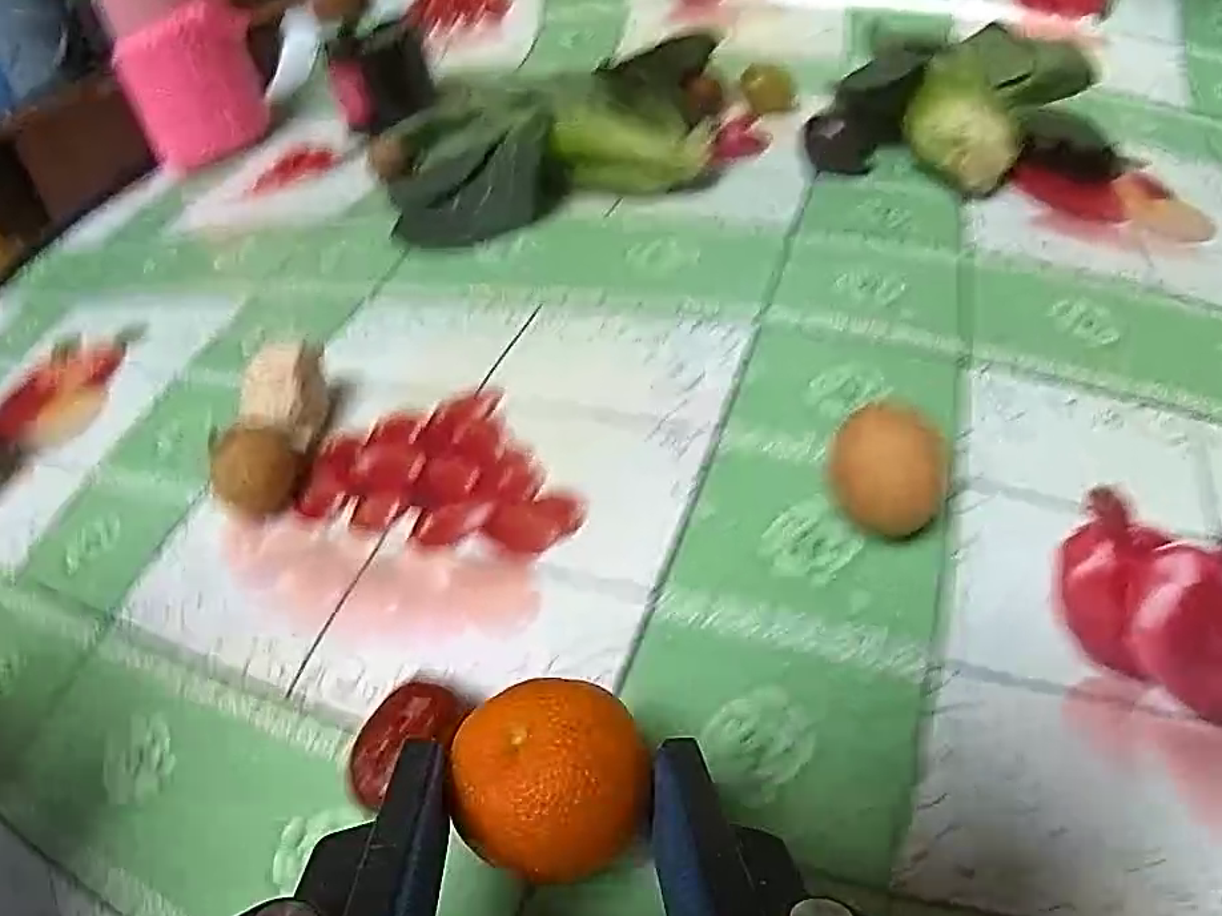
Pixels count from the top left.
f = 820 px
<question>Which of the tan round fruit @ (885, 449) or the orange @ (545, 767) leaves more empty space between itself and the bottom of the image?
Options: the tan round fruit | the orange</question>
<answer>the tan round fruit</answer>
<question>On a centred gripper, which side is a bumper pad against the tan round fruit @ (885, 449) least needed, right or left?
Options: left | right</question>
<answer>left</answer>
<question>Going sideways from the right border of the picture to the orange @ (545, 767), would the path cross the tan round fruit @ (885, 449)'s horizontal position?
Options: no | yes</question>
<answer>yes</answer>
